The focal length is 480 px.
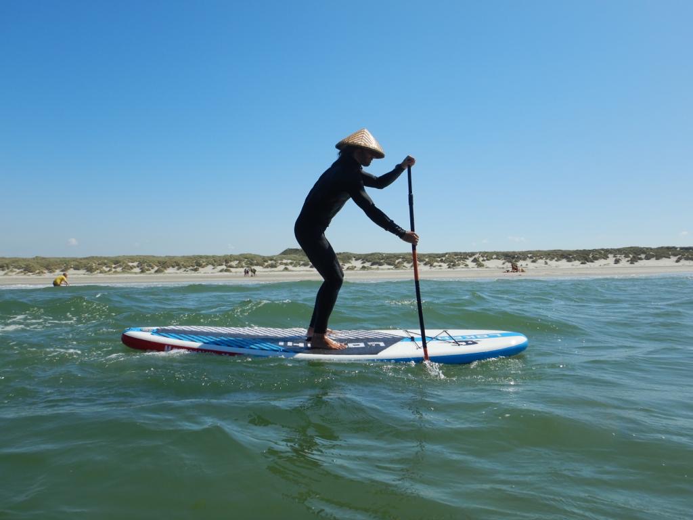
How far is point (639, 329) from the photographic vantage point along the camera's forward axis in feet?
27.3

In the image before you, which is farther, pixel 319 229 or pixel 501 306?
pixel 501 306

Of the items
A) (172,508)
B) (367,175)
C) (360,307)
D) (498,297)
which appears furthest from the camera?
(498,297)

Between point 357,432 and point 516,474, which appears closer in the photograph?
point 516,474

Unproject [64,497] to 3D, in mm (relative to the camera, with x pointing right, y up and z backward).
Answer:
(-1360, -1148, -2326)

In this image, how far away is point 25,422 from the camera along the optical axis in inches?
131

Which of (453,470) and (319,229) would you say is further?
(319,229)

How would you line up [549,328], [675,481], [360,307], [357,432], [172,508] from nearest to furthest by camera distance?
[172,508] → [675,481] → [357,432] → [549,328] → [360,307]

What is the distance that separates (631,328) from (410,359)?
5.22 metres

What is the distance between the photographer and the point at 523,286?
63.9 ft

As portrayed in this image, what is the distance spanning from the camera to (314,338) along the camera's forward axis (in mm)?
5797

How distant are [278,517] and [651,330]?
815cm

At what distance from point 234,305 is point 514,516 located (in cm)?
1013

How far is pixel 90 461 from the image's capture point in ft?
8.89

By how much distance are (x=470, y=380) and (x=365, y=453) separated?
7.30 ft

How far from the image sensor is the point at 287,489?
8.08 feet

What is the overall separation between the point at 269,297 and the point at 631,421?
1168 centimetres

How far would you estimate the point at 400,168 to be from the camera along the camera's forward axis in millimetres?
5367

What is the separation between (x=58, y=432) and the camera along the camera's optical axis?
3.15 m

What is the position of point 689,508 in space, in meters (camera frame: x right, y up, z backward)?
(1.69, -1.22, -2.37)

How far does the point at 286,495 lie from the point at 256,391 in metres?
1.90

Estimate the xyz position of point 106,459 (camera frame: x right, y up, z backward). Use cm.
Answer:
(-136, -113, -274)

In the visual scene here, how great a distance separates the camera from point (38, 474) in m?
2.57
